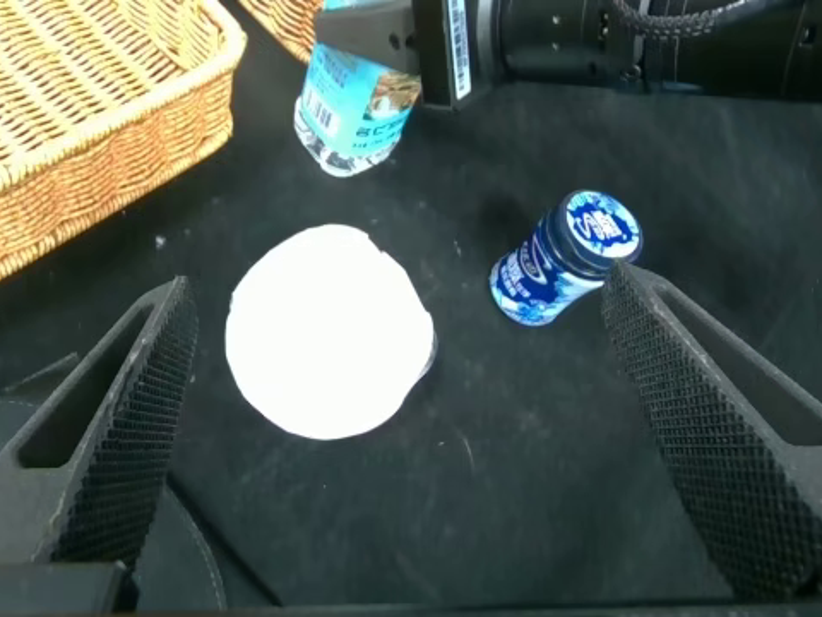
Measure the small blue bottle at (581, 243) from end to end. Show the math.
Physical size ≈ 8.6 cm
Opposite edges: (502, 308), (624, 208)
Size in pixels = sqrt((624 - 502)^2 + (308 - 208)^2) = 158 px
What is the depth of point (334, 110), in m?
0.302
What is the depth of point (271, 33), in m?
0.378
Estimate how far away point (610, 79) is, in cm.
19.9
